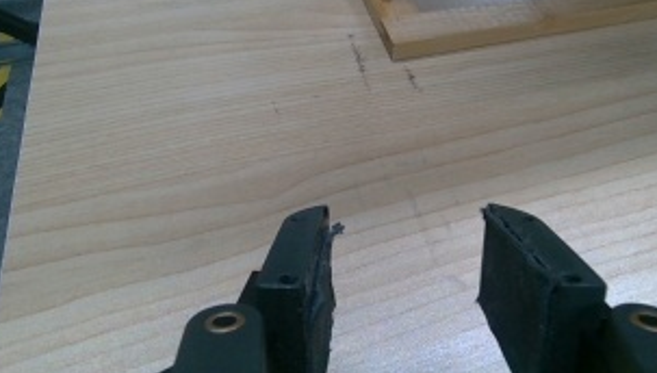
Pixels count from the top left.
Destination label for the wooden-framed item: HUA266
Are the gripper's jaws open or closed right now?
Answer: The gripper's jaws are open, with a gap between them.
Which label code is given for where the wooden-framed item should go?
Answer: The wooden-framed item should go to HUA266.
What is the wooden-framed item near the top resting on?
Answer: The pale wood-grain tabletop.
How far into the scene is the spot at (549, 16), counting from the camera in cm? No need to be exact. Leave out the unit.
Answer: 23
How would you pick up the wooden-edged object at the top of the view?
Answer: Grip it by its wooden edge.
